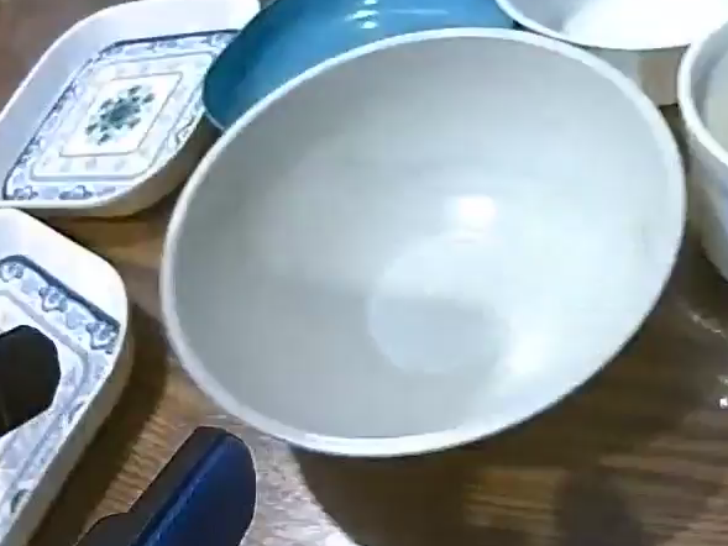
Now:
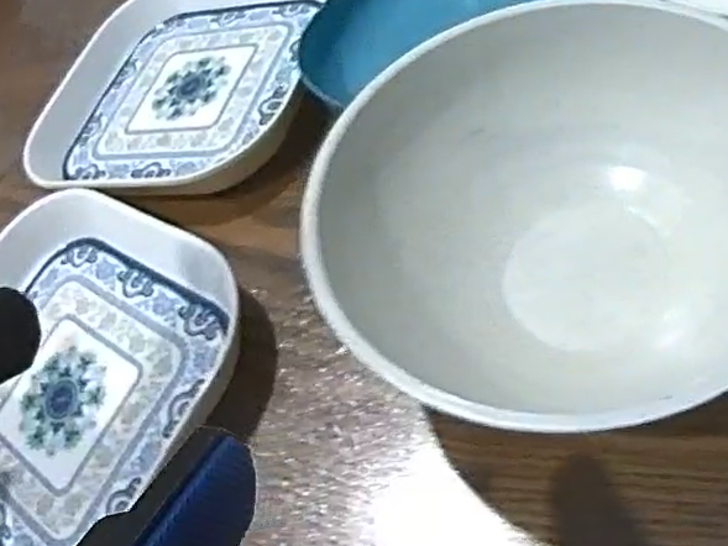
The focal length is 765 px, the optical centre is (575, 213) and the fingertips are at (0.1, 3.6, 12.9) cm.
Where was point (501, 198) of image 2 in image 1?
[371, 226]
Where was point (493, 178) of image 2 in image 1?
[364, 207]
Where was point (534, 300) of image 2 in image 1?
[393, 326]
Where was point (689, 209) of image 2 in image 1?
[545, 239]
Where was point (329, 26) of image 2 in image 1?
[239, 56]
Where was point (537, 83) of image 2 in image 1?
[408, 115]
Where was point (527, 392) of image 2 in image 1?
[369, 415]
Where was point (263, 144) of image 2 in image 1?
[171, 170]
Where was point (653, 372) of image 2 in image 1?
[484, 397]
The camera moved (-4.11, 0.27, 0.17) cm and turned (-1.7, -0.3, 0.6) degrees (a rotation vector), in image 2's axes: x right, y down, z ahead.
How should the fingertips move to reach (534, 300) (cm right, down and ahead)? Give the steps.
Match in image 1: (393, 326)
Lens distortion: small
Corrected for the turn = (393, 326) rotated by (1.7, 0.3, -0.6) degrees = (399, 305)
Shift in x = 399 − 534 = -135 px
Pixels from centre = 399 − 575 = -176 px
Depth = (focal length × move right − pixels from centre × move ahead) ÷ shift = (765 × (-4.11) − (-176) × 0.17) ÷ (-135) = (-3144.15 − (-29.92)) ÷ (-135) = -3114.23 ÷ (-135) = 23.1 cm
Right of the camera = (x − centre x) × depth ÷ focal length = (534 − 575) × 23.1 ÷ 765 = -1.2 cm
Down from the camera = (y − centre y) × depth ÷ focal length = (300 − 213) × 23.1 ÷ 765 = 2.6 cm
Offset = (right, down, depth) − fingertips = (-1.2, 2.6, 23.1) − (0.1, 3.6, 12.9) = (-1.3, -1.0, 10.2) cm
If I closed now, would that point be between the fingertips? no
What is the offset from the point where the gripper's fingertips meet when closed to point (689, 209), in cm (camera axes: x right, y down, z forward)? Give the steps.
Match in image 1: (545, 239)
Lens distortion: small
Corrected for the turn = (545, 239) rotated by (1.7, 0.3, -0.6) degrees = (549, 217)
Shift in x = 549 − 689 = -140 px
Pixels from centre = 549 − 575 = -26 px
Depth = (focal length × move right − pixels from centre × move ahead) ÷ shift = (765 × (-4.11) − (-26) × 0.17) ÷ (-140) = (-3144.15 − (-4.42)) ÷ (-140) = -3139.73 ÷ (-140) = 22.4 cm
Right of the camera = (x − centre x) × depth ÷ focal length = (689 − 575) × 22.4 ÷ 765 = 3.3 cm
Down from the camera = (y − centre y) × depth ÷ focal length = (209 − 213) × 22.4 ÷ 765 = -0.1 cm
Offset = (right, down, depth) − fingertips = (3.3, -0.1, 22.4) − (0.1, 3.6, 12.9) = (3.2, -3.7, 9.5) cm
If I closed now, would that point be between the fingertips? no
